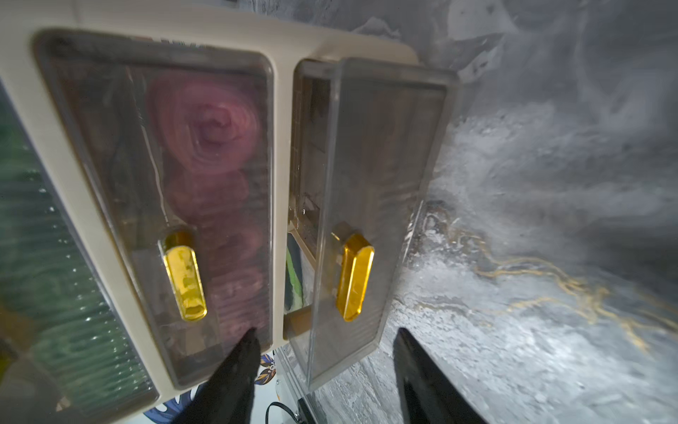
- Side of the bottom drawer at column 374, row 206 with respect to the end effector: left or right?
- right
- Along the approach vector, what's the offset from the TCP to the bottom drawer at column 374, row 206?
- 41 millimetres
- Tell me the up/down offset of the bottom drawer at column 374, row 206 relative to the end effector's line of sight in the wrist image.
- up 37 millimetres
